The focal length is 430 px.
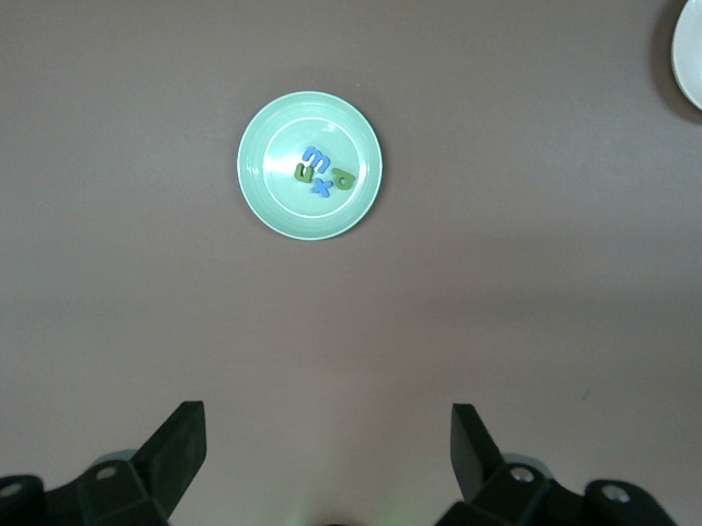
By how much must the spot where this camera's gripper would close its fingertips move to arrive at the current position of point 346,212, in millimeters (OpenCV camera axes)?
(-2, -141, 436)

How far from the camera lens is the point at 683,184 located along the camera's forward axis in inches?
22.95

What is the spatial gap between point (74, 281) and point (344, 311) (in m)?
0.422

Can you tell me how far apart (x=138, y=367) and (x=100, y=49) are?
473 millimetres

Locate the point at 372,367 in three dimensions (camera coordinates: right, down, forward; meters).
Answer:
(0.027, 0.153, 0.652)

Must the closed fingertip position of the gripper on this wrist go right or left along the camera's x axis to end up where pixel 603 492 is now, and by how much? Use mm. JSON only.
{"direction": "right", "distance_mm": 67}

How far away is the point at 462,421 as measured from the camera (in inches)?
5.33

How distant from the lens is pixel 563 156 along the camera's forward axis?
58.4 centimetres

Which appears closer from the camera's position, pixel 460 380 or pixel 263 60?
pixel 263 60

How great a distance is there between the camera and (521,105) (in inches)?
22.64

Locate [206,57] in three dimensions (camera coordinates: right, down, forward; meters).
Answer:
(-0.205, -0.292, 0.586)

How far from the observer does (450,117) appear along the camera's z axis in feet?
1.911

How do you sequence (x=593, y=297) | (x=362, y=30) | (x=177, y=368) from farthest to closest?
(x=177, y=368)
(x=593, y=297)
(x=362, y=30)

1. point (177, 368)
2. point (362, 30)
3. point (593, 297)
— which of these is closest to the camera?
point (362, 30)

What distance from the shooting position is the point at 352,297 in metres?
0.634

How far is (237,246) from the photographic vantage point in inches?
24.78

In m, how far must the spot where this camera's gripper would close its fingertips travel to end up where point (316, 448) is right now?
0.568

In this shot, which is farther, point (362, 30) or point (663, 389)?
point (663, 389)

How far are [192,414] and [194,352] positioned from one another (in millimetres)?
565

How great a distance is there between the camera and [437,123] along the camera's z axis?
0.585 meters

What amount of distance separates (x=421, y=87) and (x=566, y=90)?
0.639 feet

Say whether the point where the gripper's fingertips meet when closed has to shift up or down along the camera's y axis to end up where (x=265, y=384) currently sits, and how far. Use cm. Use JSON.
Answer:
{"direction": "down", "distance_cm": 12.1}

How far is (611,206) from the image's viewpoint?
0.593 metres

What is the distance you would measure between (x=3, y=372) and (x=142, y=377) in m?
0.230

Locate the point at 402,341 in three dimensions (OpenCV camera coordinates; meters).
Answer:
(0.072, 0.111, 0.642)

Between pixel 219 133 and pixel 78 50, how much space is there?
0.748 feet
